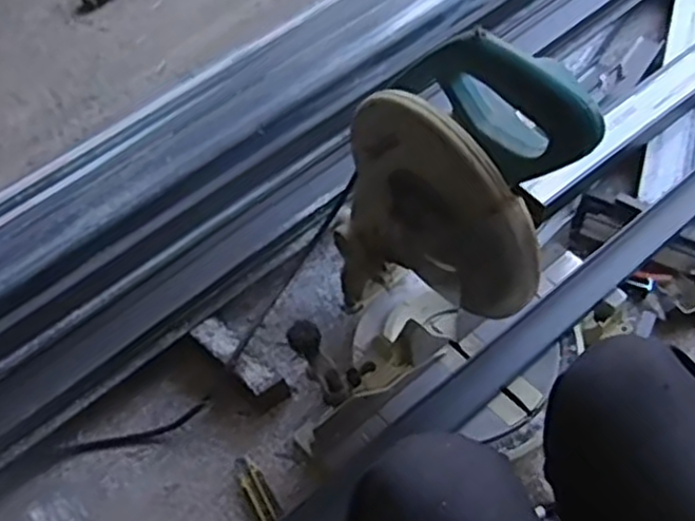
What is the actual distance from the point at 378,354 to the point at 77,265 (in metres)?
0.479

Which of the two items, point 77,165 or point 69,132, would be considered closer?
point 77,165

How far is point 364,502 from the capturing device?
0.488 meters

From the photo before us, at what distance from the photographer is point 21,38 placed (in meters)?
1.623

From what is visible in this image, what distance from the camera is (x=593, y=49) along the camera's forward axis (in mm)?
1356

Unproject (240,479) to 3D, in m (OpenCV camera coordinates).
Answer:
(-0.137, 0.289, 1.021)

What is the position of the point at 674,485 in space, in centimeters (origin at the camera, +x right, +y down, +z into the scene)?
(22.6, 15.6, 49.9)

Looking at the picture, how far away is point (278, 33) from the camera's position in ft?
4.468

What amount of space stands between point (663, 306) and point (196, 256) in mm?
692

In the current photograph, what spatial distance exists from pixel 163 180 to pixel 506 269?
2.110ft

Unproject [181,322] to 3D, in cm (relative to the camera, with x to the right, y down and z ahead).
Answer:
(-23.0, 8.9, 111.9)

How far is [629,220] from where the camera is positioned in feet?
3.741

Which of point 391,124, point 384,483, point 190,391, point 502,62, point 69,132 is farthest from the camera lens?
point 69,132

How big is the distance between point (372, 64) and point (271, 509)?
760 mm

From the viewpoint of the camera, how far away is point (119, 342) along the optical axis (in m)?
1.115

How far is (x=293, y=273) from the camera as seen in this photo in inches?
47.93

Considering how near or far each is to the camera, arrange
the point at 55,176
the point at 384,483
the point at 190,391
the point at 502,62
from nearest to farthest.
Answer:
the point at 384,483 < the point at 502,62 < the point at 190,391 < the point at 55,176

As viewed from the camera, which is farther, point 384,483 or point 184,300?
point 184,300

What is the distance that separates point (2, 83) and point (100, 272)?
23.77 inches

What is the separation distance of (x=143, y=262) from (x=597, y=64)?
0.830 m

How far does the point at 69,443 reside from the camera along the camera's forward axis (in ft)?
3.569

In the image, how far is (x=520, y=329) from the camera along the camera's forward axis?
101.3cm
